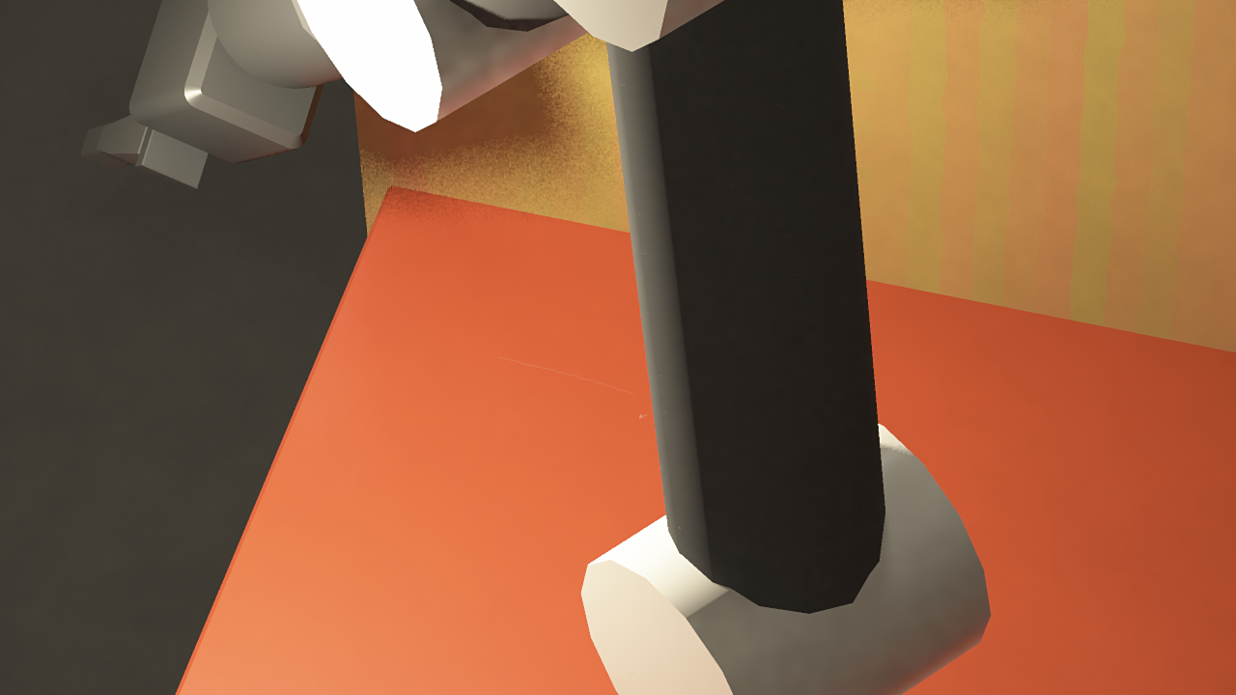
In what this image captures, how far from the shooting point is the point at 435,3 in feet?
5.250

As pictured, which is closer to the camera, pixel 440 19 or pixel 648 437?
pixel 440 19

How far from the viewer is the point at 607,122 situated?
1.949 metres

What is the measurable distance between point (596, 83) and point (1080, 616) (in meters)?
0.261

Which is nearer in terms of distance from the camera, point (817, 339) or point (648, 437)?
point (817, 339)

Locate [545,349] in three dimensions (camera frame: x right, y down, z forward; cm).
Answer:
(-2.7, 0.1, 195.7)

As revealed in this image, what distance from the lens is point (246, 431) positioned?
2819 millimetres

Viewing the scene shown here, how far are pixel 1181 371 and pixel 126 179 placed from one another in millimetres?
1106

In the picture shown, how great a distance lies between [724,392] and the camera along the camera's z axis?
5.068 feet

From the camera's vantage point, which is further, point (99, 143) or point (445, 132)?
point (445, 132)

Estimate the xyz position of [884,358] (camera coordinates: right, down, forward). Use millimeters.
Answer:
(97, 4, 1950)

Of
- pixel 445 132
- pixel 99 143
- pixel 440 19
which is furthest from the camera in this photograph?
pixel 445 132

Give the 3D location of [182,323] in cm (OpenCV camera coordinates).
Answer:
(-23.3, -1.3, 286.9)

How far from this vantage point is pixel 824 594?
1.609 m

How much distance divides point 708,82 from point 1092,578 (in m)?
0.474

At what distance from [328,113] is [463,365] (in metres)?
1.025

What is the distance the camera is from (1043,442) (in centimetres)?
192.3

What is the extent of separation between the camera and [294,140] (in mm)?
1770

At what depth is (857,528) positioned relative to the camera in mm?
1601

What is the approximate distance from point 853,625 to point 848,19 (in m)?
0.322

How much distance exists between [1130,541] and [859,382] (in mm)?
350

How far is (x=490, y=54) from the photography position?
1.618m

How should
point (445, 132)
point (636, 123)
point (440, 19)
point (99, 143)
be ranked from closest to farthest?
point (636, 123), point (440, 19), point (99, 143), point (445, 132)
